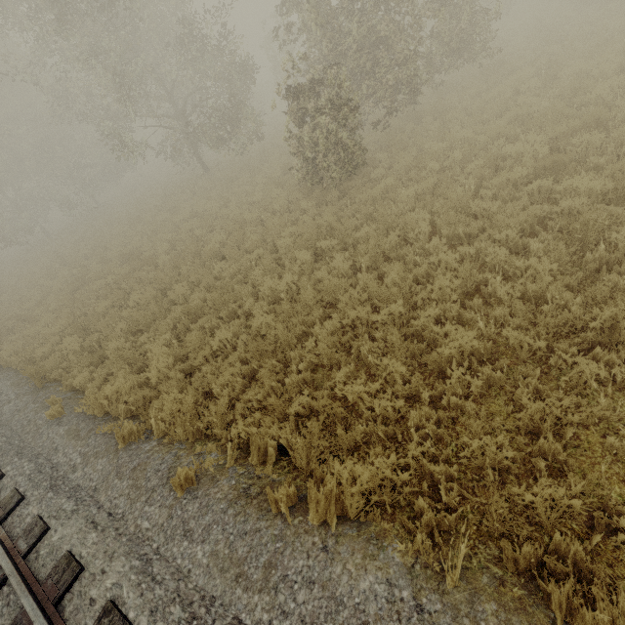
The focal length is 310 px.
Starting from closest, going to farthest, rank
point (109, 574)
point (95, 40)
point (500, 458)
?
point (500, 458)
point (109, 574)
point (95, 40)

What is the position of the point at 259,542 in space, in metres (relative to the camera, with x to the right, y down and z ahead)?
(-0.61, 2.65, 3.60)

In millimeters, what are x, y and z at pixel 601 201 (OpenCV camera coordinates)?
(5432, -2087, 5883)

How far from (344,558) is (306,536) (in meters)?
0.49

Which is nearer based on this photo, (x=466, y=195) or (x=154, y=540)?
(x=154, y=540)

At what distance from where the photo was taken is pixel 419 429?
14.0 ft

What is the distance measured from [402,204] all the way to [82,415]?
9.32m

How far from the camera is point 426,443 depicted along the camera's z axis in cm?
378

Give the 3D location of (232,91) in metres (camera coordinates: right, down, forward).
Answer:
(-4.79, -13.30, 18.80)

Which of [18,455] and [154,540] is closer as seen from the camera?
[154,540]

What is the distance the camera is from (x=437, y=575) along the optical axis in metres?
2.93

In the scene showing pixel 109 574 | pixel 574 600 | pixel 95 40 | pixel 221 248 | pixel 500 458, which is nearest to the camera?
pixel 574 600

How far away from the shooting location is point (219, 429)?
213 inches

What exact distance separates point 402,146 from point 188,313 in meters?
9.59

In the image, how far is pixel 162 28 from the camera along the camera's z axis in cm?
2022

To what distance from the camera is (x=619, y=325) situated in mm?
3820

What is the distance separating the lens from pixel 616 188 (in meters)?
5.67

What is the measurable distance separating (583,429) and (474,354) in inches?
57.1

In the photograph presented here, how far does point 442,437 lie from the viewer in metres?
4.14

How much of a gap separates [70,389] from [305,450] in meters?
7.58

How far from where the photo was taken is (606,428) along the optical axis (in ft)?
11.7

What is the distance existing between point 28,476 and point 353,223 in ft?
30.0
